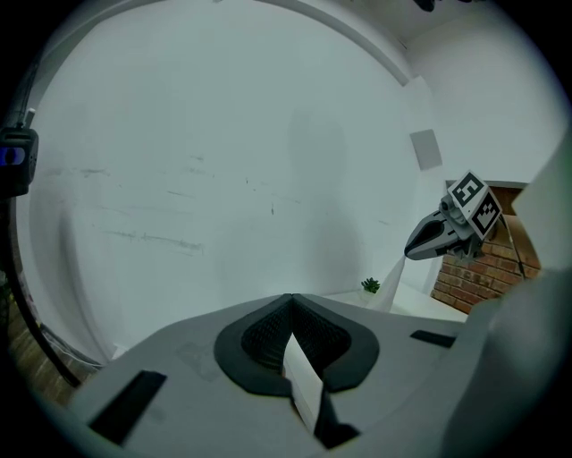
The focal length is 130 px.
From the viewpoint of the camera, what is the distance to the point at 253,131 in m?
0.28

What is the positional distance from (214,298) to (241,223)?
8.29 inches

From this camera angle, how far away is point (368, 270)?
495mm

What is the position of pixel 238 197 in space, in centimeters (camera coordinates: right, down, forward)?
(-11.4, -7.6, 29.8)

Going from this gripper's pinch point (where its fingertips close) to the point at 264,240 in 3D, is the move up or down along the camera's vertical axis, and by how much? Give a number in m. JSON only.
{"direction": "up", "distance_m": 0.028}

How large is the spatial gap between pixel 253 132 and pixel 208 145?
111mm

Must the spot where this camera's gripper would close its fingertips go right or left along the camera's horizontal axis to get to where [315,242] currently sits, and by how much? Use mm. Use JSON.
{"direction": "right", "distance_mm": 75}

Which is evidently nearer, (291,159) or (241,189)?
(241,189)

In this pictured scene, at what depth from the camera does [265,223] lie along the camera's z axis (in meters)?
0.33

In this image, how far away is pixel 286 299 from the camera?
0.323 ft

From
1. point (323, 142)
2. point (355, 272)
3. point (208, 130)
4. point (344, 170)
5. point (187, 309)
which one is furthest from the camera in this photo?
point (355, 272)

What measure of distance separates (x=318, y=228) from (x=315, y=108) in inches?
14.57

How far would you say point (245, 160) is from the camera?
290 mm

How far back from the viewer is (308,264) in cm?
38.9

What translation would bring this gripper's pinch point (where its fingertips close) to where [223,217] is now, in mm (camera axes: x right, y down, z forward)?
(-154, -82, 183)

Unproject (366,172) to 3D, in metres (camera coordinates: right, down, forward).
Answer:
(0.286, -0.209, 0.424)

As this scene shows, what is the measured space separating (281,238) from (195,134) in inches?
13.06

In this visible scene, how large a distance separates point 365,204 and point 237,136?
17.71 inches

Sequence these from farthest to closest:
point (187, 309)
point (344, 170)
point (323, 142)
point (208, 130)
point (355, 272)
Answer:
point (355, 272)
point (344, 170)
point (323, 142)
point (187, 309)
point (208, 130)

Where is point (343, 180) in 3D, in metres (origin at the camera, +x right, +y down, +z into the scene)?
(0.177, -0.157, 0.393)

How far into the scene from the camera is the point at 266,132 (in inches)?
11.59

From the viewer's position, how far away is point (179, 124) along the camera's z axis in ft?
0.71

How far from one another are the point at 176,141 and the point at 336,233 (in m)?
0.50

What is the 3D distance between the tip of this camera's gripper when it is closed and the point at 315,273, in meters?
0.31

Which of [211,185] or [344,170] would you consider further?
[344,170]

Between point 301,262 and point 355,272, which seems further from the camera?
point 355,272

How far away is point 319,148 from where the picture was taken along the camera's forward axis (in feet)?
1.15
